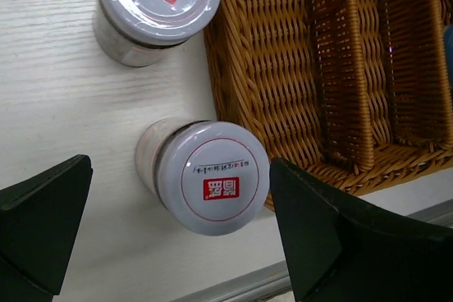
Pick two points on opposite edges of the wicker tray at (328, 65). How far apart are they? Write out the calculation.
Real span ≈ 19.6 cm
Opposite edges: (208, 63), (443, 56)
Span in pixels = √((443 − 208)² + (63 − 56)²) = 235 px
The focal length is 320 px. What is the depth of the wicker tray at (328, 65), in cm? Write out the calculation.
Depth = focal length × real span ÷ span in pixels = 320 × 19.6 ÷ 235 = 26.7 cm
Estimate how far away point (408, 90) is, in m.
0.297
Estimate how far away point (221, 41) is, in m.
0.228
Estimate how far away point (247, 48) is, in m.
0.208
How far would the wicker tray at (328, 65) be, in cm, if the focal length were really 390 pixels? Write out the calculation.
Depth = focal length × real span ÷ span in pixels = 390 × 19.6 ÷ 235 = 32.5 cm
